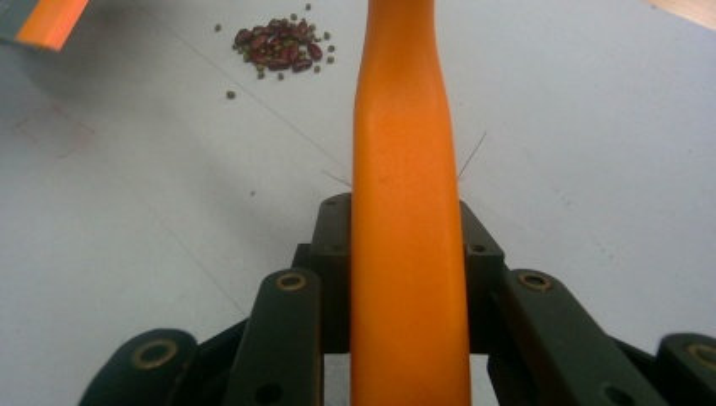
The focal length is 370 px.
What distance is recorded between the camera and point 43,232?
0.186 meters

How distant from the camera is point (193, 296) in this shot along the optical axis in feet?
0.570

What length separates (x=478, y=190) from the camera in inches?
8.28

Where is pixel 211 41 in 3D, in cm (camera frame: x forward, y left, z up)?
(26.3, 10.5, 11.6)

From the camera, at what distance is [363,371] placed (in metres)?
0.068

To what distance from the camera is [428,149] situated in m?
0.082

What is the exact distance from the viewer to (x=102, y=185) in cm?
20.1

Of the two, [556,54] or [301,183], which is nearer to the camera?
[301,183]

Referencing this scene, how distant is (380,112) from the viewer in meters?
0.087

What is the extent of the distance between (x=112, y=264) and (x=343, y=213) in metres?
0.146

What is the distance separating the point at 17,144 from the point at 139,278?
12.1 cm

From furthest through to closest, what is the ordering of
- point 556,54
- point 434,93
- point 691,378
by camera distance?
point 556,54
point 434,93
point 691,378

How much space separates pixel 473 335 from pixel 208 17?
294 millimetres

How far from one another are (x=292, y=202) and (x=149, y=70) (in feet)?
0.477

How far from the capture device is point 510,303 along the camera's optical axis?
6.9cm

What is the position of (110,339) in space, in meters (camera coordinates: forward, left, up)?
(0.163, 0.110, -0.061)

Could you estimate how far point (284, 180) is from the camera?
0.208m

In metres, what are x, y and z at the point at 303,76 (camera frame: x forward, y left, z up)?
(0.249, 0.037, 0.085)

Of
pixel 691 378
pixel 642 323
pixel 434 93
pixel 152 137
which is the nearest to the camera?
pixel 691 378

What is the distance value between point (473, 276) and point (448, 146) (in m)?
0.029

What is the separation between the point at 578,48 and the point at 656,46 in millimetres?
62

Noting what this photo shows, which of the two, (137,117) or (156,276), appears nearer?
(156,276)
